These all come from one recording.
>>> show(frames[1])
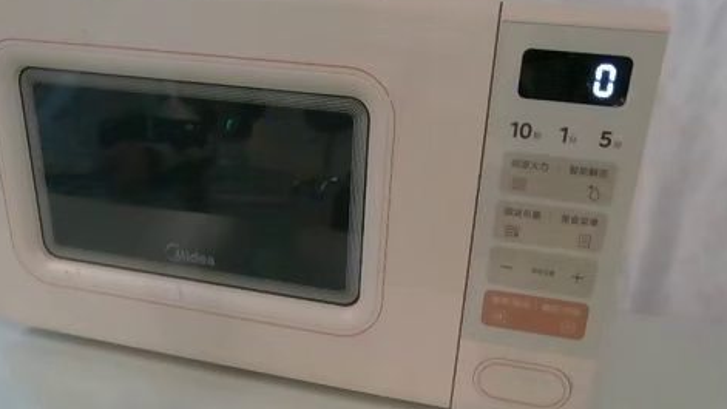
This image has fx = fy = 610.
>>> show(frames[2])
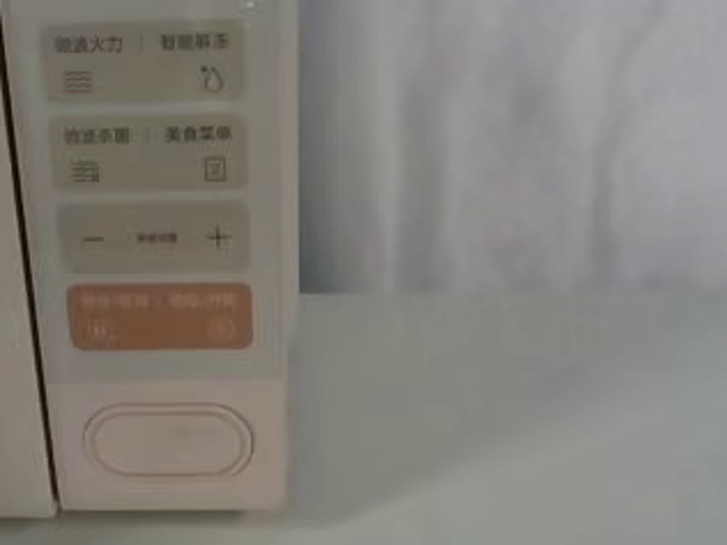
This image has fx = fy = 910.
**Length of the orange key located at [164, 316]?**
2.3 inches

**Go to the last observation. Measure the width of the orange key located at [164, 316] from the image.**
0.9 inches

